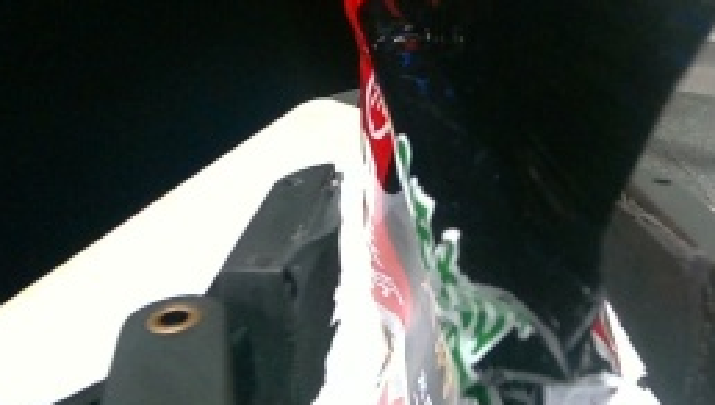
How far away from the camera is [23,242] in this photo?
109.4 cm

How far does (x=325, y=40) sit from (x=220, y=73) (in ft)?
0.899

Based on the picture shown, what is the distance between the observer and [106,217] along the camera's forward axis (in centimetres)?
117.8

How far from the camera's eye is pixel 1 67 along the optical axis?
3.218 feet

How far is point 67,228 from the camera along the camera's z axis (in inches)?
44.83

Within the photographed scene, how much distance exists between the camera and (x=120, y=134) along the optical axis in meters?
1.140

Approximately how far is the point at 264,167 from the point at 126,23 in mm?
742

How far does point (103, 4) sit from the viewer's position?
1.044 meters

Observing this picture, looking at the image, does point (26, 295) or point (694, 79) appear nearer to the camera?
point (26, 295)

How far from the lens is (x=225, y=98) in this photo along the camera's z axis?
125.2 cm

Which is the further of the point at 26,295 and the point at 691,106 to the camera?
the point at 691,106

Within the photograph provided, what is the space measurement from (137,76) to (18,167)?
9.67 inches

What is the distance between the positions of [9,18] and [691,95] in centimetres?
140.8

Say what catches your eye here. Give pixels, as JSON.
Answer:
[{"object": "pouch", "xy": [486, 192]}]

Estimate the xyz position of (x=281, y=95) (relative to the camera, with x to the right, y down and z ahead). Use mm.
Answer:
(-163, -236, 1342)

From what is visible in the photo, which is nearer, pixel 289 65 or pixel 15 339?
pixel 15 339

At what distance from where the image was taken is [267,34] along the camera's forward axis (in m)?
1.266

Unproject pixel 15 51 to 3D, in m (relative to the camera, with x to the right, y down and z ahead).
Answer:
(-0.530, -0.237, 0.986)
